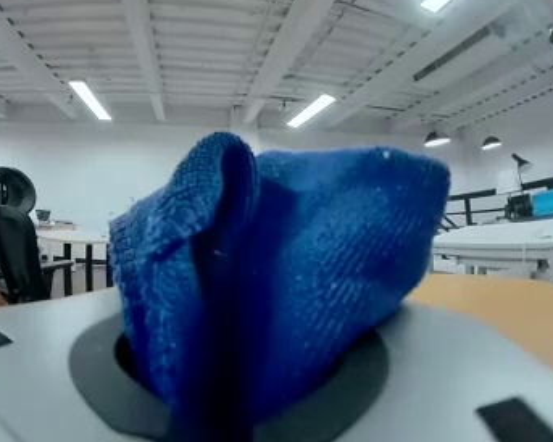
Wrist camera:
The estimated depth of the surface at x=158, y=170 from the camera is 11.1 feet.
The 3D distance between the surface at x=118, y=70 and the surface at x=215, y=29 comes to 5.0 feet.
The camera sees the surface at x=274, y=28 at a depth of 6.5 feet.
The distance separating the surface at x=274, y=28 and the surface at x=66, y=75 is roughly 9.5 feet.
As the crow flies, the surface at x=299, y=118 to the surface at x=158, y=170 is 7.4 feet.
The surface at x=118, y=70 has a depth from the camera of 7.6 feet.
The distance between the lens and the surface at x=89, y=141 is 9.7 feet.
